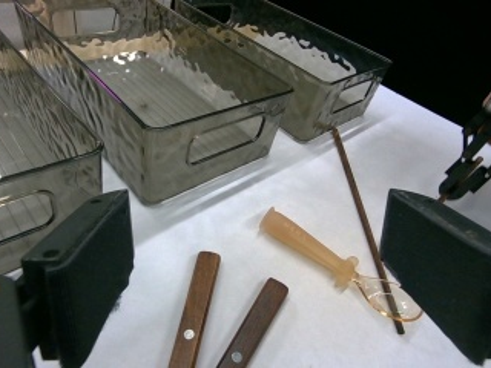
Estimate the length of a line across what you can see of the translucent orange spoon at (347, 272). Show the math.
Physical size ≈ 13.3 cm
Endpoints: (263, 219), (418, 317)
Apparent size = √((418 - 263)² + (317 - 219)²) = 183 px
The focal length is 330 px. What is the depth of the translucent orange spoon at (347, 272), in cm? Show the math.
Depth = focal length · physical size / apparent size = 330 · 13.3 / 183 = 24.0 cm
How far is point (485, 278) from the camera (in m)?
0.066
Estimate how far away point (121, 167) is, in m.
0.272
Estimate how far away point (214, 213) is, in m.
0.275
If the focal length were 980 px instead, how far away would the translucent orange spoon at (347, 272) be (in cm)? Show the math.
Depth = focal length · physical size / apparent size = 980 · 13.3 / 183 = 71.2 cm
